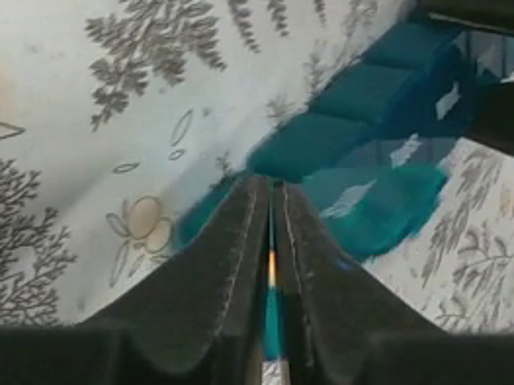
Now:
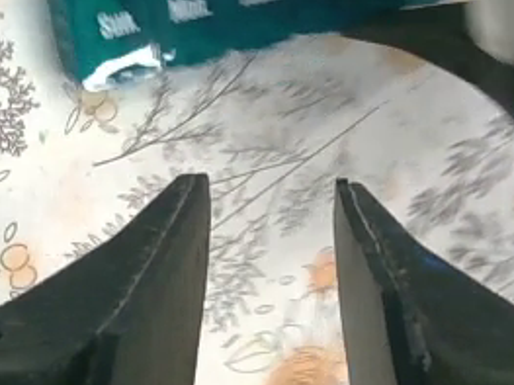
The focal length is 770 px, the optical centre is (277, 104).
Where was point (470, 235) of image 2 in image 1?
[469, 251]
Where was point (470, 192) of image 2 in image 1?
[473, 206]
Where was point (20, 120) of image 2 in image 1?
[52, 289]
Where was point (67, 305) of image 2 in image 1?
on the gripper
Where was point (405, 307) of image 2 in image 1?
on the gripper
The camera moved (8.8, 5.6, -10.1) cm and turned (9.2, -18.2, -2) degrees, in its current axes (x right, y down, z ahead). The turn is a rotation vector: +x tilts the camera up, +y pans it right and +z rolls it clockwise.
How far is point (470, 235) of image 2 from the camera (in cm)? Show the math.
In image 1: (469, 251)
Lens distortion: small
With the camera's turn undone = (469, 251) rotated by (-9.2, 18.2, 2) degrees = (772, 432)
Parallax in x = 772 - 470 = 302 px
Pixels from centre = 772 - 277 = 495 px
Depth = (focal length * move right - pixels from centre * move ahead) / parallax = (770 * 8.8 - 495 * (-10.1)) / 302 = (6776 - (-4999.5)) / 302 = 11775.5 / 302 = 39.0 cm
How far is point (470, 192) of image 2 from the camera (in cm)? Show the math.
In image 1: (473, 206)
Lens distortion: small
With the camera's turn undone = (473, 206) rotated by (-9.2, 18.2, 2) degrees = (775, 376)
Parallax in x = 775 - 470 = 305 px
Pixels from centre = 775 - 277 = 498 px
Depth = (focal length * move right - pixels from centre * move ahead) / parallax = (770 * 8.8 - 498 * (-10.1)) / 305 = (6776 - (-5029.8)) / 305 = 11805.8 / 305 = 38.7 cm
